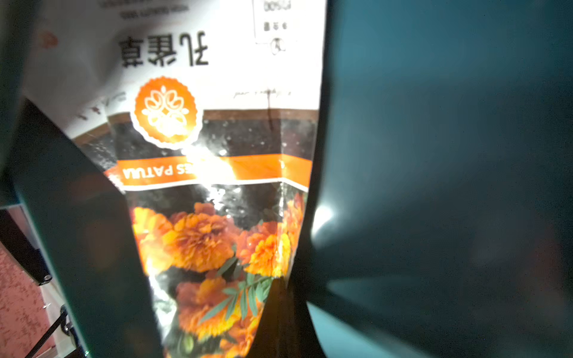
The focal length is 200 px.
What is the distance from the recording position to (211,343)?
9.1 cm

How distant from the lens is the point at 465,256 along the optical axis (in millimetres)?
63

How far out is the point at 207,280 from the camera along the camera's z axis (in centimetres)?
8.6

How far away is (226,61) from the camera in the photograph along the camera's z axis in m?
0.064

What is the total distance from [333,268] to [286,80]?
71mm

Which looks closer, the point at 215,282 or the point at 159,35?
the point at 159,35

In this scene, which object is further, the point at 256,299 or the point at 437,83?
the point at 256,299

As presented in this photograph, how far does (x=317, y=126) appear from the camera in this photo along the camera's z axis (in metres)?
0.067

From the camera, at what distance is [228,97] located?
2.64 inches

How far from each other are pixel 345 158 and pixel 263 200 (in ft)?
0.112

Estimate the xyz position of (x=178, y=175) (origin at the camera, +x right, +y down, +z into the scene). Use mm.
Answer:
(-40, 0, 78)

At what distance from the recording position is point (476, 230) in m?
0.061

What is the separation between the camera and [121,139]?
0.074 m

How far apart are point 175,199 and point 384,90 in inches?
3.21

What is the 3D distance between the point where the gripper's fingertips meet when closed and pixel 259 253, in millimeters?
25

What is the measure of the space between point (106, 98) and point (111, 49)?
0.015 m

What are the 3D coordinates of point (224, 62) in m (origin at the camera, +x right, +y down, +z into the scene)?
(-0.019, -0.034, 0.064)

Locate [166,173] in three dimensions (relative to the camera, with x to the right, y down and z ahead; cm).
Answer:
(-4.5, -0.1, 7.7)

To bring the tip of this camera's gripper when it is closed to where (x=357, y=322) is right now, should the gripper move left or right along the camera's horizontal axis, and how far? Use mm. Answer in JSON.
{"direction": "right", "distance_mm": 32}

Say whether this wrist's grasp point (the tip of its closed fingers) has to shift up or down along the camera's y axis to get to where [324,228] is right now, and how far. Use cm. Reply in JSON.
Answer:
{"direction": "up", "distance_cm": 3.1}

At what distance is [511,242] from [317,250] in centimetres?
6.0

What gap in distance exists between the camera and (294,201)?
0.080m

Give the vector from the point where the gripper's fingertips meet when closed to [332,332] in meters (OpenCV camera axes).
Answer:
(0.023, 0.020, 0.002)

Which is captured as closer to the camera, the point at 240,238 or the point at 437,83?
the point at 437,83
